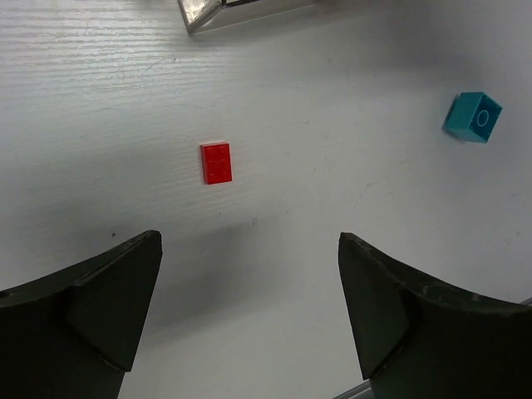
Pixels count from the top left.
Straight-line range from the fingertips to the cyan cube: twenty-two centimetres.
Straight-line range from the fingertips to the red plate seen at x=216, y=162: seven centimetres.
